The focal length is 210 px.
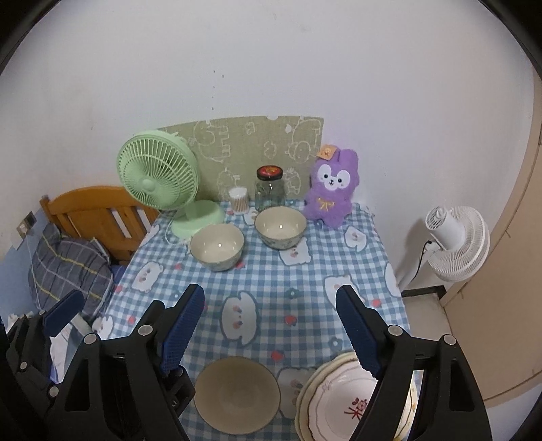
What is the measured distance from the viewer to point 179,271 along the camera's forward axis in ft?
1.563

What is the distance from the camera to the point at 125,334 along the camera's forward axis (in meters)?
0.343

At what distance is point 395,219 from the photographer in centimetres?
70.0

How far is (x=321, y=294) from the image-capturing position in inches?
16.64

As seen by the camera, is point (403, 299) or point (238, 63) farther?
point (403, 299)

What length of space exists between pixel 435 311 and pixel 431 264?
789mm

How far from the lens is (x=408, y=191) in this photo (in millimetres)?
616

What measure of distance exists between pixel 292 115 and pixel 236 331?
0.532m

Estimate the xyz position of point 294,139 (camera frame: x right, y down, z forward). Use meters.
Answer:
(0.070, -0.258, 0.540)

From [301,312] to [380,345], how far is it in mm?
350

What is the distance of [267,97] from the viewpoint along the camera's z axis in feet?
1.513

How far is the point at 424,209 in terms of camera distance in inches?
25.89

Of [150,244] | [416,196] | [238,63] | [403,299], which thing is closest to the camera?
[238,63]

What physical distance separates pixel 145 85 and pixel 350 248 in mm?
742

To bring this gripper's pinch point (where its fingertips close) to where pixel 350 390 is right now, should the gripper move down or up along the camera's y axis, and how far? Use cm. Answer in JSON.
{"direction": "down", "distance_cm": 21.9}

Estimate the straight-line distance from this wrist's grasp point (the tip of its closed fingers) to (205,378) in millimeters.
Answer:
232

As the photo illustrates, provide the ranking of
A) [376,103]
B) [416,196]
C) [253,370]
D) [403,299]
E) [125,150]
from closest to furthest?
[253,370] → [125,150] → [376,103] → [416,196] → [403,299]

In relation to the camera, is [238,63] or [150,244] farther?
[150,244]

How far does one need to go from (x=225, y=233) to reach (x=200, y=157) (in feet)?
0.885

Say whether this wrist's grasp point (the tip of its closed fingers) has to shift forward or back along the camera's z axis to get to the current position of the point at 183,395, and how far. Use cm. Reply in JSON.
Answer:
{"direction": "back", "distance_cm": 6.4}

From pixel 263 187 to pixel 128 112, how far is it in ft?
1.646

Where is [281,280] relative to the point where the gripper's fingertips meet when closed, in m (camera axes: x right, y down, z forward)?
(0.025, 0.069, 0.327)

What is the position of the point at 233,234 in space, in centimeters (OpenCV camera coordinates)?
(-8.4, 0.5, 48.7)

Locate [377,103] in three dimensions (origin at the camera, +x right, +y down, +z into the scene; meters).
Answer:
(0.299, -0.354, 0.439)

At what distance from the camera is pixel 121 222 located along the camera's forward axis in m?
0.764

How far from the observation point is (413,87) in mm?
376

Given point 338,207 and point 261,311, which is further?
point 338,207
